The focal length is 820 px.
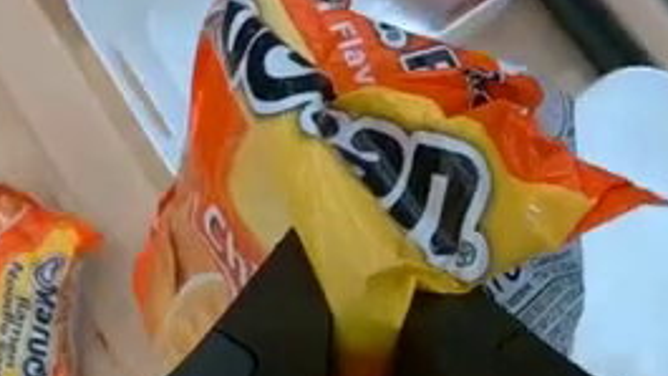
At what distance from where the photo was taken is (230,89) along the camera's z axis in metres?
0.118

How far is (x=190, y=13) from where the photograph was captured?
44.3cm

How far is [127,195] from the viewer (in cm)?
45.5

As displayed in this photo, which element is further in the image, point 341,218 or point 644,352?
point 644,352

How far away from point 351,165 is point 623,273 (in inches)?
12.80

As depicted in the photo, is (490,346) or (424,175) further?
(424,175)

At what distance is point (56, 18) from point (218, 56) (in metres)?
0.386

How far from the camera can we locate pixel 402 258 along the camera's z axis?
0.090 metres

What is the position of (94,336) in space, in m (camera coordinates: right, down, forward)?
(-0.136, 0.084, 0.454)

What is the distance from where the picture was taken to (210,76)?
12.5 cm

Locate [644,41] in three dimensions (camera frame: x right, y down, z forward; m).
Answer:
(0.146, -0.070, 0.396)

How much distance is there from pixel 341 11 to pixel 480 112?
0.091 ft

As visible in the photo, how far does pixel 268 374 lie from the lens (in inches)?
2.67

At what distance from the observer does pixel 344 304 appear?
0.296 ft

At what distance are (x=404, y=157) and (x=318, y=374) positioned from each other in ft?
0.115

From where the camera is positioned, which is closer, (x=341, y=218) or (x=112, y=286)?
(x=341, y=218)

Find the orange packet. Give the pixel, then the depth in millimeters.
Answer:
[326, 253], 92 millimeters

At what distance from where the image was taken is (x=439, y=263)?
0.091m
